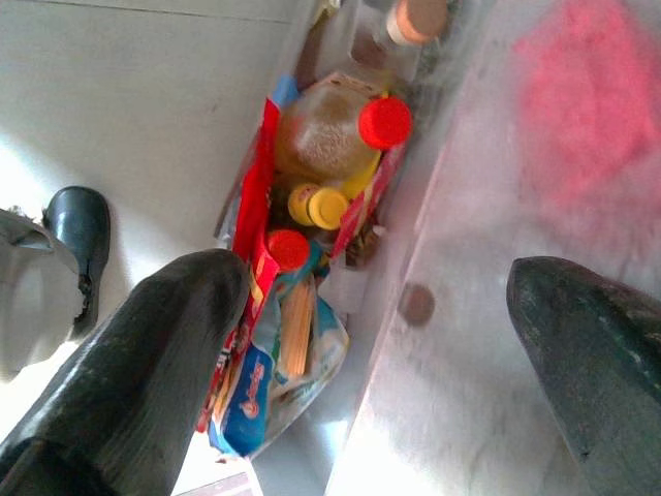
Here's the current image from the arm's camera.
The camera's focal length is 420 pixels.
How far is the spot at (635,162) to the spot at (74,65)? Answer in cm. Just the number. Answer: 58.7
What's the range from the camera to the spot at (590,453)? Answer in cm. Just the number. Answer: 7.0
Between the spot at (531,234) and the spot at (590,453), what's the distance? Answer in cm. Just the number. Answer: 5.7
Relative to the camera, is the spot at (531,234) farther off than the spot at (151,186)? Answer: no
From this vantage point, how far off is the spot at (635,162)? Answer in cm. Just the number. Answer: 9.9
I want to know how far the spot at (517,171) is from the camera. Answer in cm. Just the number. Answer: 11.9
Checking: how far is the spot at (74,65) from my camera right now? Answer in cm. Just the number. Answer: 49.8
